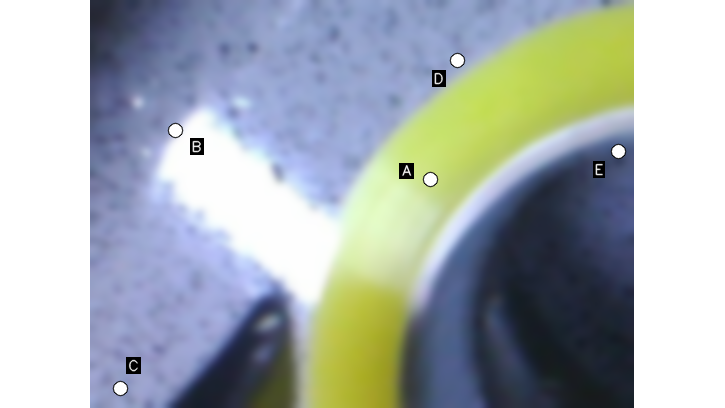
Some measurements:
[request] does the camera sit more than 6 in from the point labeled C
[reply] Yes
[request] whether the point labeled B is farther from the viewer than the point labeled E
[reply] Yes
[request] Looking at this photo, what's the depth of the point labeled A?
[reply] Around 5.1 in
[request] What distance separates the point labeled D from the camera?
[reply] Around 6.7 in
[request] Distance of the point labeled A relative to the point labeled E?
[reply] Around 2.0 in
